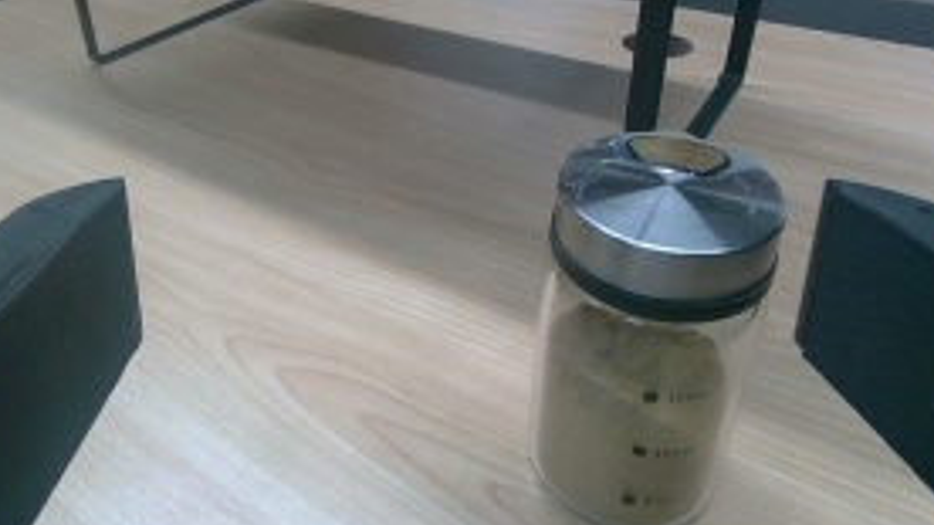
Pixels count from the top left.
How far off is the silver lid at pixel <668, 218> from whoever took this picture, in millimeters? Number only.
Answer:
202
What's the grasp width for the silver lid at pixel <668, 218>, in millimeters? Number only.
Answer:
61
